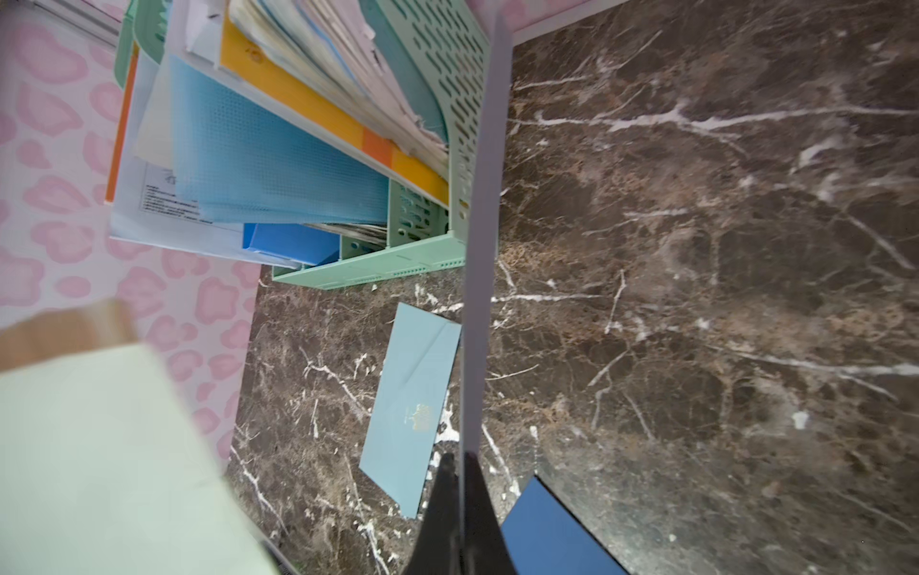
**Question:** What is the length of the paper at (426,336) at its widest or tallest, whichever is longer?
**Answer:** 8.7 inches

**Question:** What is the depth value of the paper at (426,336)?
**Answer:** 16.0 inches

